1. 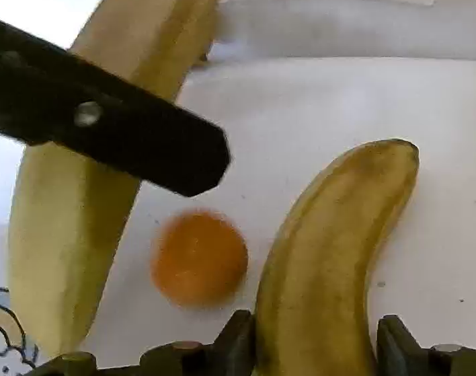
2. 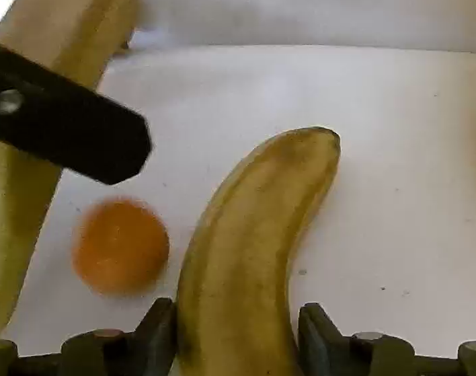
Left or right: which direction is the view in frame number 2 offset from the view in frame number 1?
right
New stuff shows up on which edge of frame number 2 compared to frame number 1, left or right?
right
